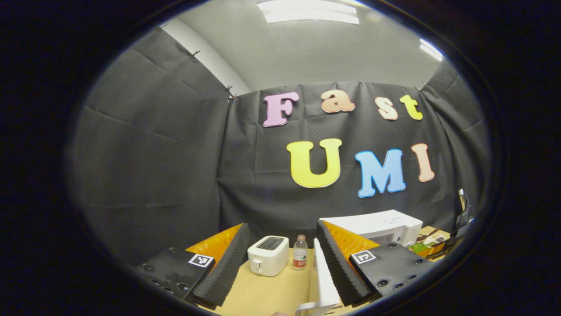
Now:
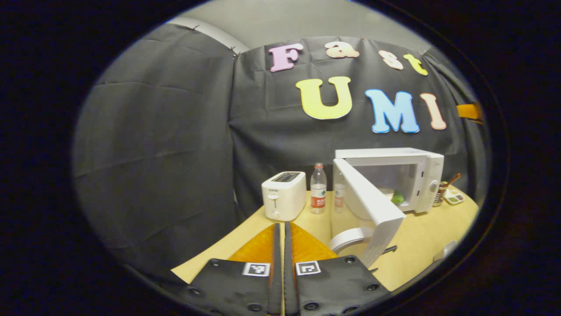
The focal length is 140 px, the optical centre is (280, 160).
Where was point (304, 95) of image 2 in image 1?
[294, 160]
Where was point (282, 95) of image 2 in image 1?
[272, 157]
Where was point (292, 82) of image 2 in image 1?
[284, 142]
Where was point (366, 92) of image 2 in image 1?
[356, 155]
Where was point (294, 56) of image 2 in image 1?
[288, 109]
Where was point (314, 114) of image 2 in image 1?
[301, 182]
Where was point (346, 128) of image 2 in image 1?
[332, 195]
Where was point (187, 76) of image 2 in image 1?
[180, 124]
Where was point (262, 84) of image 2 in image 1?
[253, 141]
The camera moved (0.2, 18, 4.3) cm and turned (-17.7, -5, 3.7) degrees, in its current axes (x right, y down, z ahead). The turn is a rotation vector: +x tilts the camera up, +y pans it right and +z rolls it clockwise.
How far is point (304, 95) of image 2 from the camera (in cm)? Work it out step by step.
Same point in image 1: (294, 160)
Lens distortion: too large to triangulate
Depth ≈ 78.4 cm
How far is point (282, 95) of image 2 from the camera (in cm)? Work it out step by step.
Same point in image 1: (272, 157)
Lens distortion: too large to triangulate
Depth ≈ 83.2 cm
